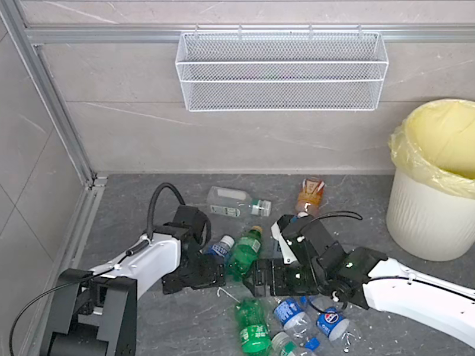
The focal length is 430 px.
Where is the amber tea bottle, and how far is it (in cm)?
(311, 189), 112.2 cm
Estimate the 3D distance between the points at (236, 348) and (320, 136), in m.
0.60
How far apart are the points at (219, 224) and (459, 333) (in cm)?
71.3
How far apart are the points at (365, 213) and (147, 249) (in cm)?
66.6
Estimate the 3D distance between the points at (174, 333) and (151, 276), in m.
0.35
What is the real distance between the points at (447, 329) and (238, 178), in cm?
79.6
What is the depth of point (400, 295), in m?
0.56
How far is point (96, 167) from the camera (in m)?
1.26
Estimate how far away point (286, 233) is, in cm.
68.7
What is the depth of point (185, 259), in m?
0.74
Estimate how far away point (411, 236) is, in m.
1.01
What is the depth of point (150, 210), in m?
0.74
